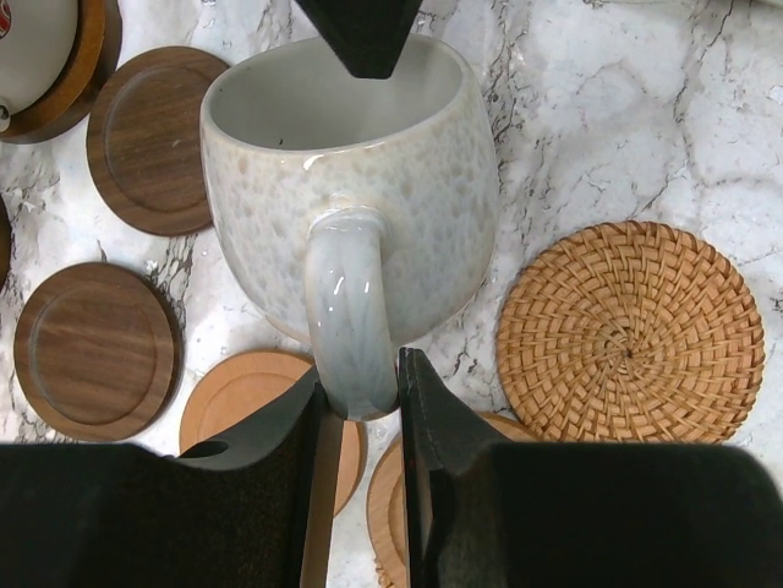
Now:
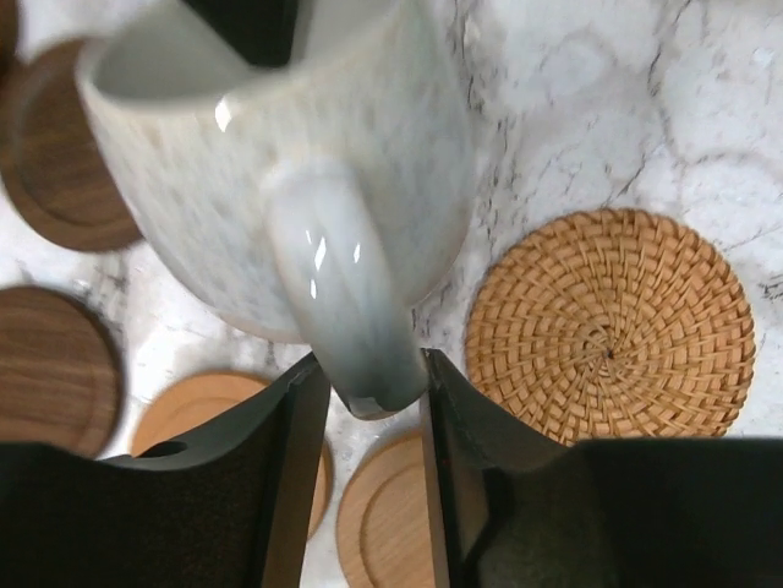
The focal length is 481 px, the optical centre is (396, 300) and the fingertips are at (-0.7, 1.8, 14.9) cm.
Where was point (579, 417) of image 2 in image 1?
[598, 410]
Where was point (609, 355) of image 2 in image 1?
[628, 355]
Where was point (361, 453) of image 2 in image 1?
[394, 432]
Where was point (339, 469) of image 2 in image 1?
[372, 448]
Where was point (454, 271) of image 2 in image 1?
[489, 271]
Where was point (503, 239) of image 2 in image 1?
[535, 244]
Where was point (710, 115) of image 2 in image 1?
[729, 143]
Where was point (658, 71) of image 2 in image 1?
[683, 102]
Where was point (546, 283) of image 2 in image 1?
[573, 285]
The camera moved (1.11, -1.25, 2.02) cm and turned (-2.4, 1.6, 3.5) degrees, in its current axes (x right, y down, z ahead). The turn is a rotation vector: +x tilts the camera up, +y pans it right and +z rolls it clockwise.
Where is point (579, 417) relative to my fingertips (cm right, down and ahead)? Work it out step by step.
Same point in image 1: (598, 410)
Lens distortion: small
Without the rotation = (598, 410) rotated by (2.4, -1.6, -3.5) degrees = (586, 376)
Parallax in y = 376 - 417 = -41 px
Pixels from centre = 376 - 300 = 76 px
Depth = (focal length × move down - pixels from centre × move ahead) / parallax = (481 × (-1.25) - 76 × 2.02) / (-41) = (-601.25 - 153.52) / (-41) = -754.77 / (-41) = 18.4 cm
Right of the camera = (x - centre x) × depth / focal length = (579 - 396) × 18.4 / 481 = 7.0 cm
Down from the camera = (y - centre y) × depth / focal length = (417 - 300) × 18.4 / 481 = 4.5 cm
Offset = (right, down, depth) - fingertips = (7.0, 4.5, 18.4) - (-0.7, 1.8, 14.9) = (7.7, 2.7, 3.5) cm
Is that point where the fingertips would close? no
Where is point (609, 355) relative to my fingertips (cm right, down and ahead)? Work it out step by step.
Same point in image 1: (628, 355)
Lens distortion: small
Without the rotation = (628, 355) rotated by (2.4, -1.6, -3.5) degrees = (613, 321)
Parallax in y = 321 - 355 = -34 px
Pixels from centre = 321 - 300 = 21 px
Depth = (focal length × move down - pixels from centre × move ahead) / parallax = (481 × (-1.25) - 21 × 2.02) / (-34) = (-601.25 - 42.42) / (-34) = -643.67 / (-34) = 18.9 cm
Right of the camera = (x - centre x) × depth / focal length = (609 - 396) × 18.9 / 481 = 8.4 cm
Down from the camera = (y - centre y) × depth / focal length = (355 - 300) × 18.9 / 481 = 2.2 cm
Offset = (right, down, depth) - fingertips = (8.4, 2.2, 18.9) - (-0.7, 1.8, 14.9) = (9.1, 0.4, 4.0) cm
Is that point where the fingertips would close? no
